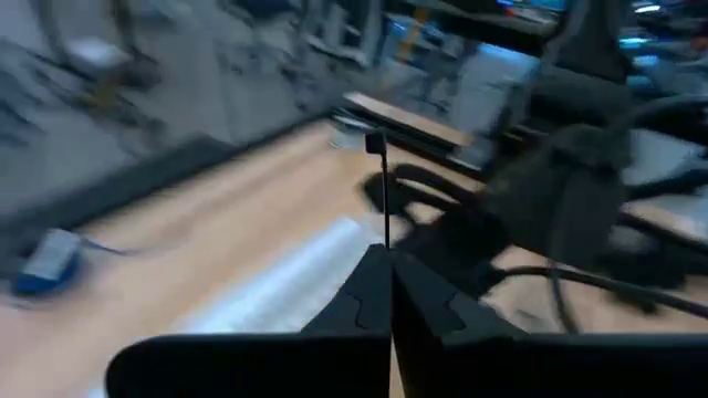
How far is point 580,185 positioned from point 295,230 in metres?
0.372

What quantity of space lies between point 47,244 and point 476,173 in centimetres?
63.8

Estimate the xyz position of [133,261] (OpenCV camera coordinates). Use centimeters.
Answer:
(-26.8, 7.0, 42.7)

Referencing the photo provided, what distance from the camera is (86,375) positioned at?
315 millimetres

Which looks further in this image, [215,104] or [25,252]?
[215,104]

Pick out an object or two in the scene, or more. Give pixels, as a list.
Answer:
- thin dark ziptie (385,199)

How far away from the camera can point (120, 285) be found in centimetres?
39.6

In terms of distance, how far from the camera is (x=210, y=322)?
373 millimetres

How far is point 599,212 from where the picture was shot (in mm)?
200

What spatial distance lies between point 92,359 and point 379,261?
366mm

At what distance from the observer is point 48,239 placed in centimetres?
39.6

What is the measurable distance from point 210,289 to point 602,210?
0.381 meters

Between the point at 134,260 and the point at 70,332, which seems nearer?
the point at 70,332

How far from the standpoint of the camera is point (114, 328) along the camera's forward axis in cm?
35.4

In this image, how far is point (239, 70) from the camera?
286.7cm

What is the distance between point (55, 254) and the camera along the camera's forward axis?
381mm

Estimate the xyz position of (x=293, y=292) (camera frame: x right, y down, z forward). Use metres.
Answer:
(-0.073, 0.104, 0.415)

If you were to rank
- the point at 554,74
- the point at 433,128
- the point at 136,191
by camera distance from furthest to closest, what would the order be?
the point at 433,128, the point at 136,191, the point at 554,74
